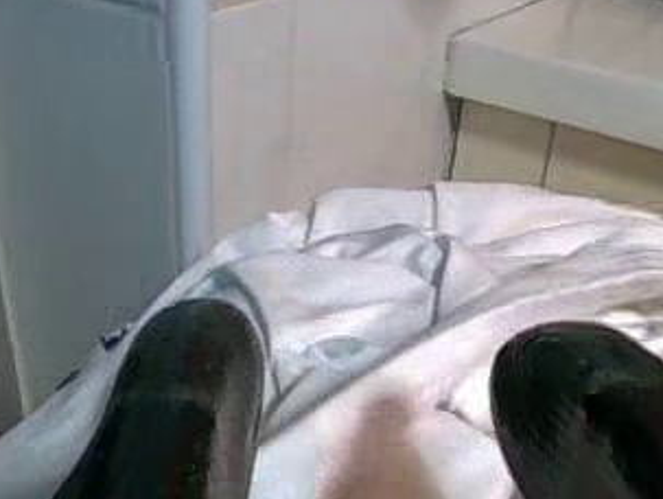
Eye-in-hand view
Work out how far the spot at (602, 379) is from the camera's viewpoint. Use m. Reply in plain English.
The depth of the spot at (602, 379) is 0.082m.

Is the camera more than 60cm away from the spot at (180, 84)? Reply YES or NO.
NO

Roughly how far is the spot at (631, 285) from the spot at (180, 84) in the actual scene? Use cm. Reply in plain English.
The segment joining the spot at (631, 285) and the spot at (180, 84) has a length of 20.0cm.

